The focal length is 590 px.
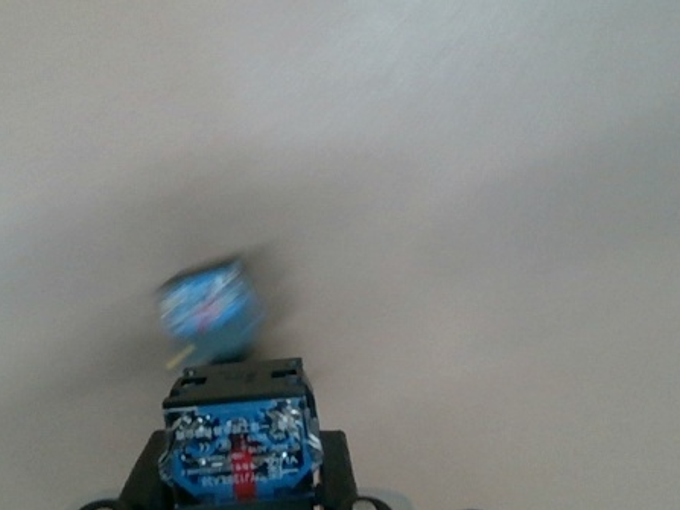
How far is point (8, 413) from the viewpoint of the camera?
308 mm

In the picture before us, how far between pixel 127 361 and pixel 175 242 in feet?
0.23

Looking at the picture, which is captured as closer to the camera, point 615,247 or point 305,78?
point 305,78

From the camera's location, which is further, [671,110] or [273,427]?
[671,110]

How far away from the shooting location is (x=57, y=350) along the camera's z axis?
30.1cm

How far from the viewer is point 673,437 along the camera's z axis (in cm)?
33.4

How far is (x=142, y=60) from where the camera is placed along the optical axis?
27.0cm

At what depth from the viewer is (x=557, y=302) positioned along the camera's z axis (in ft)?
1.02

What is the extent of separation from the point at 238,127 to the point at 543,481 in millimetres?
253

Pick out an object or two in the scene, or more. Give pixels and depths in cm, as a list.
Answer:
- block [239,446]: 13.2 cm

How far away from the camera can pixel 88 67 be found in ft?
0.88

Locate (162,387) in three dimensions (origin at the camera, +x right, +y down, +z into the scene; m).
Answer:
(-0.096, 0.071, 0.310)

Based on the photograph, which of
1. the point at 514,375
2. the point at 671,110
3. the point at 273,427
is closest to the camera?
the point at 273,427

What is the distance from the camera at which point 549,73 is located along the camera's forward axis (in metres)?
0.28

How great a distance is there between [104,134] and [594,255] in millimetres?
250

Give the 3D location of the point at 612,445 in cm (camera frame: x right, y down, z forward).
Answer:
(14.7, 10.3, 33.3)

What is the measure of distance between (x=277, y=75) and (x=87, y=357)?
0.18 meters

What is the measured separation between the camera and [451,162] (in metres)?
0.29
